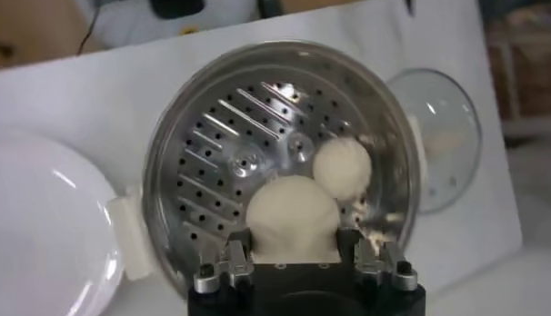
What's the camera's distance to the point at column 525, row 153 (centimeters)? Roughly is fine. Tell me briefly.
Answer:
129 cm or so.
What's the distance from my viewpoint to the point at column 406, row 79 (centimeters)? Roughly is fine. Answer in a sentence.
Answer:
It's about 58 cm away.
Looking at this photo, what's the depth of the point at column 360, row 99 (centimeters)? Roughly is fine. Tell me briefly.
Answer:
Estimated at 36 cm.
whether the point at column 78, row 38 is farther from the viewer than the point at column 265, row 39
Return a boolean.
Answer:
true
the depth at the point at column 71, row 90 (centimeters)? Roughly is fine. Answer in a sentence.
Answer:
That's 45 cm.
